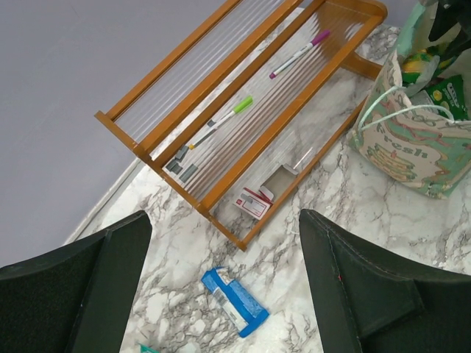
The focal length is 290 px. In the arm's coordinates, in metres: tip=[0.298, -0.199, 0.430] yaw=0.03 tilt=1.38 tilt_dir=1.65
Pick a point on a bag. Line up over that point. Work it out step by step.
Bag: pixel (419, 146)
Spot straight below the gripper: (293, 301)
Gap right in the picture ≈ 0.198 m
Gap up in the picture ≈ 0.165 m
Picture right, in the arm's axes = (cos(yaw), sin(yaw)) = (cos(0.03), sin(0.03)) = (1.000, 0.030)
Picture up, in the arm's axes = (-sin(yaw), cos(yaw)) = (-0.030, 1.000)
Move = gap right * picture right + gap up * picture up = 0.198 * (1.000, 0.030) + 0.165 * (-0.030, 1.000) = (0.193, 0.171) m
New position = tip + move = (0.298, -0.199) + (0.193, 0.171) = (0.491, -0.028) m
Distance to move = sqrt(0.193^2 + 0.171^2) = 0.258 m
Lined up to begin with (within 0.02 m)? 0.258 >= 0.02, so no
